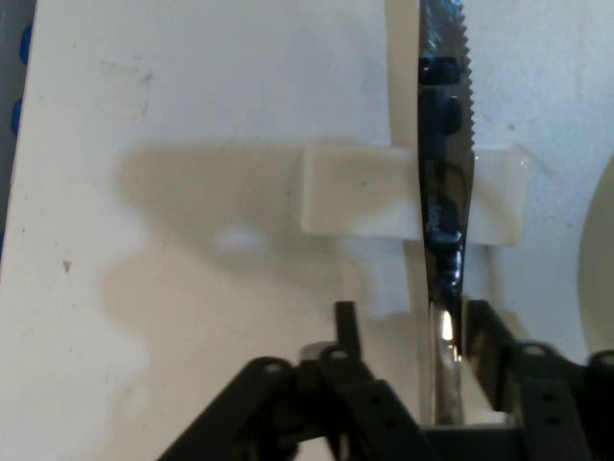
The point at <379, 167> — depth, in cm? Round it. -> 20 centimeters
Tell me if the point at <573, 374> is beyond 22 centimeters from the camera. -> no
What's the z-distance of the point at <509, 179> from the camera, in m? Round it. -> 0.19 meters
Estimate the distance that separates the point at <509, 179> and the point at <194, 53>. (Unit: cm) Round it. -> 12 centimeters
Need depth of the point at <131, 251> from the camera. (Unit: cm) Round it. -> 22 centimeters
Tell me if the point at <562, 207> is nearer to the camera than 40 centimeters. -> yes
